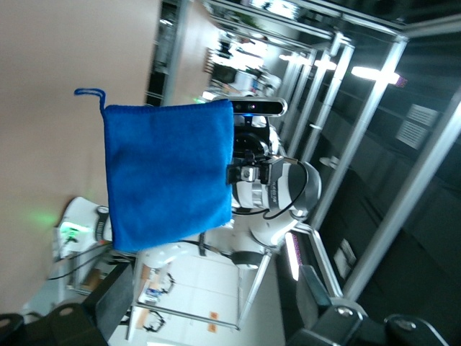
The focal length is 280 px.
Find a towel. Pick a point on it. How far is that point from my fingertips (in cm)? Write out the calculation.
Where the fingertips would meet: at (215, 281), depth ≈ 16.4 cm
Towel: at (168, 154), depth ≈ 19.0 cm
Forward = object depth − fingertip depth = 19.0 − 16.4 = 2.6 cm
Right of the fingertips ≈ -3.3 cm
Down from the fingertips ≈ -7.7 cm
Distance = √(forward² + right² + down²) = √(2.6² + (-3.3)² + (-7.7)²) = 8.8 cm
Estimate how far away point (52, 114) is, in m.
0.754
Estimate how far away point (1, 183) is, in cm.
63.6
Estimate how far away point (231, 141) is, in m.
0.204
